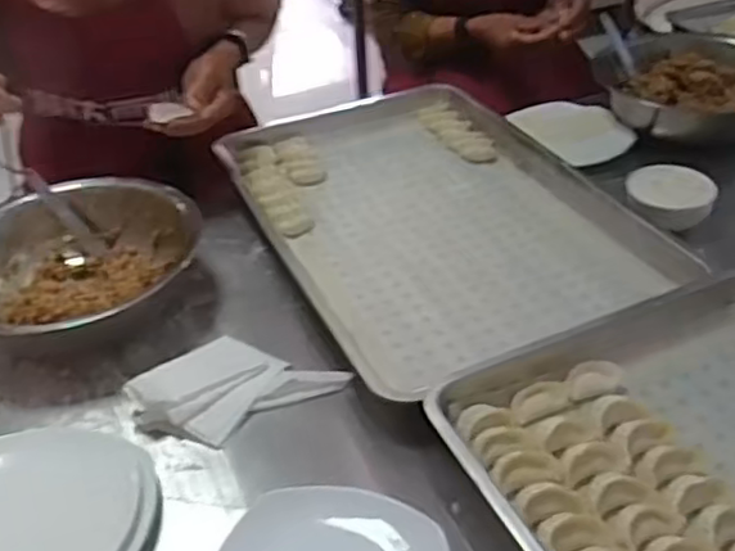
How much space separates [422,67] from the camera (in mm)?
1500

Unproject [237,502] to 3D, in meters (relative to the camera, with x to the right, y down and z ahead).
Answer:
(-0.110, 0.192, 0.692)

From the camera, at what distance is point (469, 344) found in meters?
0.818

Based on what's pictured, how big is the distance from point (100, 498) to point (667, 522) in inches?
17.74

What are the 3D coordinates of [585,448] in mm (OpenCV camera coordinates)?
(181, 144, 679)

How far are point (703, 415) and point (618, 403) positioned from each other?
0.303 feet

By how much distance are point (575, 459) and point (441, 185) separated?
50.9cm

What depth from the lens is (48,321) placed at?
80.5 centimetres

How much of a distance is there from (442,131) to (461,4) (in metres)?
0.460

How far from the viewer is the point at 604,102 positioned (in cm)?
119.7

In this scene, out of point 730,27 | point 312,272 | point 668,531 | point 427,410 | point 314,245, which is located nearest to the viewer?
point 668,531

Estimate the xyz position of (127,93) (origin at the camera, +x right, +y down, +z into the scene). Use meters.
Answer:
(-0.334, -0.255, 1.132)

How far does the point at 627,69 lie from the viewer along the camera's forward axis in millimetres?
1194

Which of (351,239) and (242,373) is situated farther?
(351,239)

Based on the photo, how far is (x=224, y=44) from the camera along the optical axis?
1072 mm

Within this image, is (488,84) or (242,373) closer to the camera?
(242,373)

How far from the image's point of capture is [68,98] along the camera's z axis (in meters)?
1.126

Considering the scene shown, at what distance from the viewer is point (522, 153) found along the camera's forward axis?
3.610ft

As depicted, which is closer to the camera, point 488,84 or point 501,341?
point 501,341

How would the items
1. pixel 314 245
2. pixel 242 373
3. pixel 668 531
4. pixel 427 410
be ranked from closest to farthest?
pixel 668 531 → pixel 427 410 → pixel 242 373 → pixel 314 245

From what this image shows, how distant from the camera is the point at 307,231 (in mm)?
1023

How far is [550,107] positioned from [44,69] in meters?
0.704

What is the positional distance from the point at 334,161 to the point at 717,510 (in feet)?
2.301
